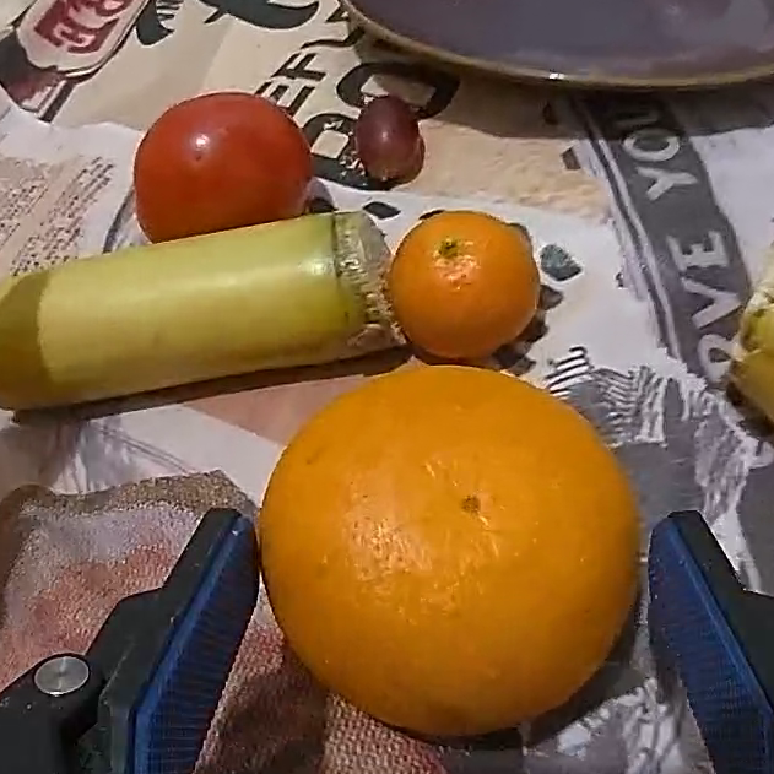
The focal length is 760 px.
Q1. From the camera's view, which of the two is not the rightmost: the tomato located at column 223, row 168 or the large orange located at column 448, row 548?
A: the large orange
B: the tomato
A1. B

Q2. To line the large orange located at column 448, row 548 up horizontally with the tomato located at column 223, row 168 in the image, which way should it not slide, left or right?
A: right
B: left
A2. A

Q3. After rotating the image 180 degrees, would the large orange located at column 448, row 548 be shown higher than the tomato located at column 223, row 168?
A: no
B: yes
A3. B

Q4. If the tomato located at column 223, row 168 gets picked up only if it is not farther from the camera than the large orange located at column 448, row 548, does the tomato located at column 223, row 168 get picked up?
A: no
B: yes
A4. A

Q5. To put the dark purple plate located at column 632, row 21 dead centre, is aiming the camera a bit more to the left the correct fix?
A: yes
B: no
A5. B

